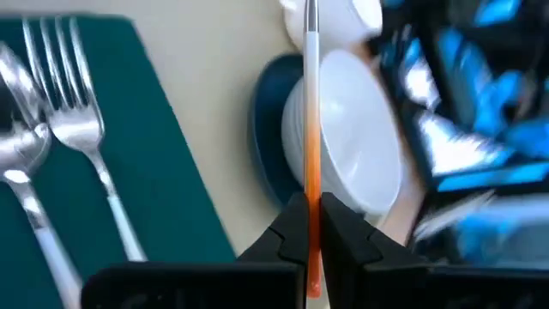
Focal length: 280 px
camera-to-spot at (x=66, y=288) distance - 6 inches
estimated depth of the spot at (x=68, y=222) - 6 inches
more remote of the spot at (x=95, y=152) and the spot at (x=509, y=61) - the spot at (x=509, y=61)
camera range to the spot at (x=375, y=122) - 12 inches
farther from lens, the spot at (x=195, y=239) or the spot at (x=515, y=93) - the spot at (x=515, y=93)
the spot at (x=68, y=222) ↔ the spot at (x=509, y=61) distance - 17 inches
Distance (the spot at (x=95, y=152), the spot at (x=195, y=239)) - 3 inches
